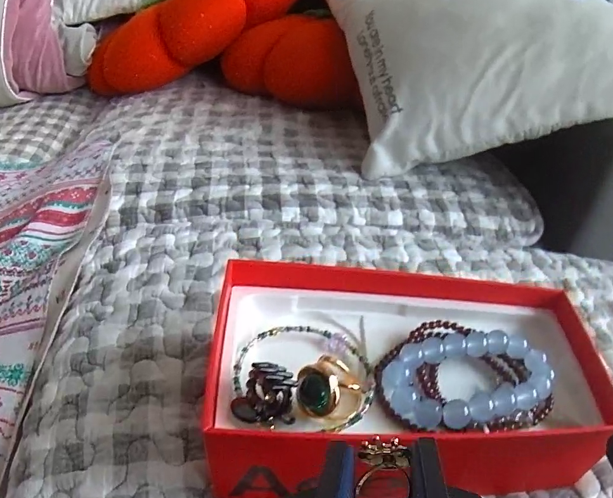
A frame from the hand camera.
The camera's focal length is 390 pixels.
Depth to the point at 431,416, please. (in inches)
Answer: 6.7
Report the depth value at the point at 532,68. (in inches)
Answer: 14.9
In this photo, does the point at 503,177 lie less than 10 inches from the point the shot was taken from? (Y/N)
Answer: N
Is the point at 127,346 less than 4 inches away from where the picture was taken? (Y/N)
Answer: N
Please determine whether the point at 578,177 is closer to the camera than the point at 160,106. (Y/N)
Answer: Y
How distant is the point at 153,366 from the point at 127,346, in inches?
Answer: 0.9
